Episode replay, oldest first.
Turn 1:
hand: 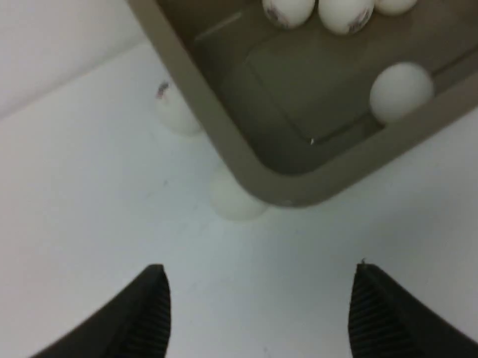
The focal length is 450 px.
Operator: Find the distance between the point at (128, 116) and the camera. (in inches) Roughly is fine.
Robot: About 15in.
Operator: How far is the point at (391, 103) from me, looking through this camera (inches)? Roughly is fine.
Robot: Its depth is about 12in.
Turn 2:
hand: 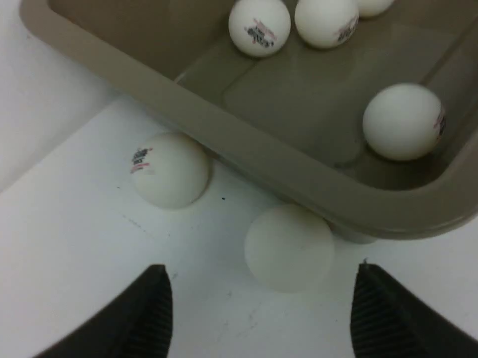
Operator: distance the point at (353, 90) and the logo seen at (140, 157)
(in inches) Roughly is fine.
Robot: The distance is about 6in.
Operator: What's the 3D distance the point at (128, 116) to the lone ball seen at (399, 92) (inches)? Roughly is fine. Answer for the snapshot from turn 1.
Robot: Straight line: 8in.
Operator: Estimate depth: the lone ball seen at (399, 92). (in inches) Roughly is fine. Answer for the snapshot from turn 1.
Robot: It's 12in away.
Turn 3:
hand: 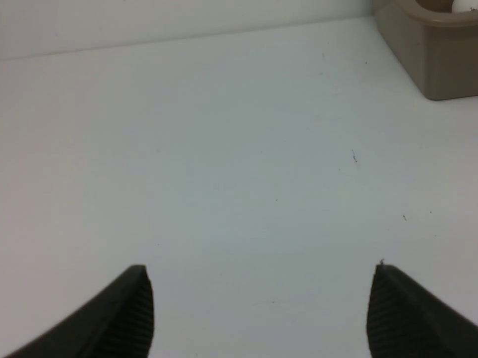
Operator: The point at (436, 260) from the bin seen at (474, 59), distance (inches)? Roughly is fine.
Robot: Straight line: 7in.
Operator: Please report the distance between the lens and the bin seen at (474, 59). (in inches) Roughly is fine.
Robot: It's roughly 15in from the lens.
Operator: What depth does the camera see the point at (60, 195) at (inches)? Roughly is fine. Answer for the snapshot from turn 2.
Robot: Roughly 11in from the viewpoint.
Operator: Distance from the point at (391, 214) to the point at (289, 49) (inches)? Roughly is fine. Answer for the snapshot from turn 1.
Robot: That's roughly 7in.
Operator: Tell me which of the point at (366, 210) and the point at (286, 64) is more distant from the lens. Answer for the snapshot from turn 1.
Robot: The point at (286, 64) is the more distant one.
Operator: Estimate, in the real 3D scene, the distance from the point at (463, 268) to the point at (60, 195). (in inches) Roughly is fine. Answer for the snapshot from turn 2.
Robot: Close to 9in.
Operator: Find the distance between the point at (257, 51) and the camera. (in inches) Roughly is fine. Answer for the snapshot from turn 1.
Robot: It's roughly 15in from the lens.
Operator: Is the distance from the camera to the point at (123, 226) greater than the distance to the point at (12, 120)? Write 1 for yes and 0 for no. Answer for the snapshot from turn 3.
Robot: 0
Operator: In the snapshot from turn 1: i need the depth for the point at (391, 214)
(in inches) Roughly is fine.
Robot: Depth: 12in.
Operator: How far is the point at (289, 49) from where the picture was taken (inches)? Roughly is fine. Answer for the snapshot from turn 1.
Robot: Roughly 15in.
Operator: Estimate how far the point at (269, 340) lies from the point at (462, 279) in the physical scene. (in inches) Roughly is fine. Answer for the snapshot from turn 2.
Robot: Best guess: 4in.
